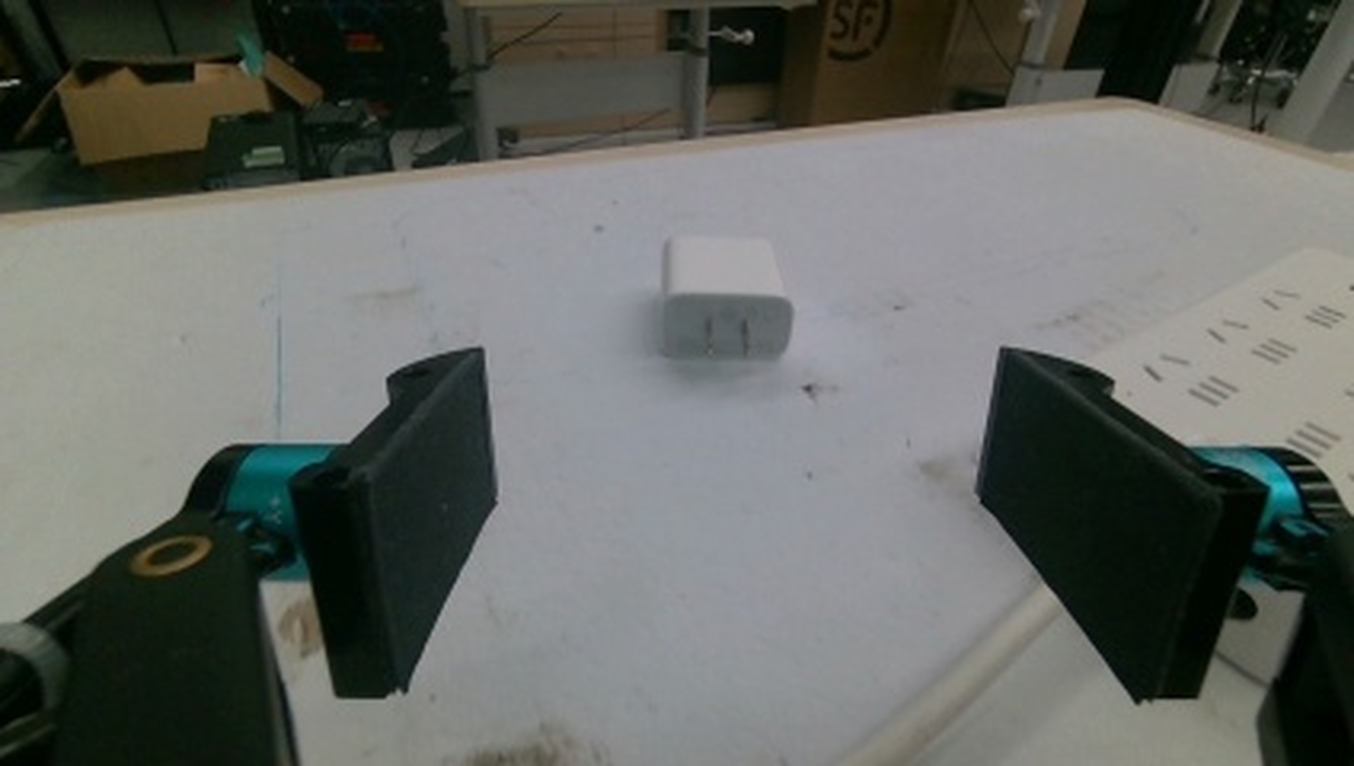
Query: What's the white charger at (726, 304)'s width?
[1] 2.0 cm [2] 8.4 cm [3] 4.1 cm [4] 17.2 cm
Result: 3
